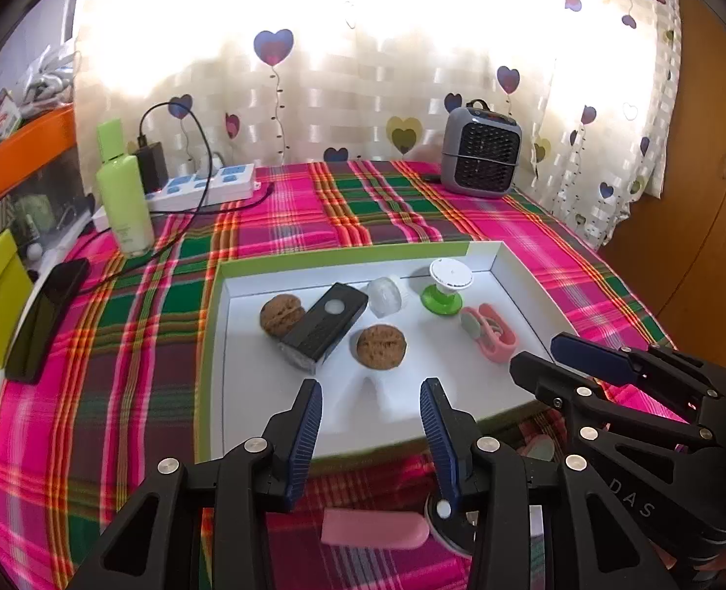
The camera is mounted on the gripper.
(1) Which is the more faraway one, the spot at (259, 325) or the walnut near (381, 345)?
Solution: spot at (259, 325)
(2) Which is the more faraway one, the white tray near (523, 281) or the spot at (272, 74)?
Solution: spot at (272, 74)
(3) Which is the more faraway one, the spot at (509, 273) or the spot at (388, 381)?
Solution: spot at (509, 273)
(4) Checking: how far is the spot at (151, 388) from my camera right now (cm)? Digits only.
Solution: 15.9
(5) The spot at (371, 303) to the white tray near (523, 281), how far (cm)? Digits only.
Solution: 13.0
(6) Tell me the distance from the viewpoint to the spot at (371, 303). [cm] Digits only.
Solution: 21.5
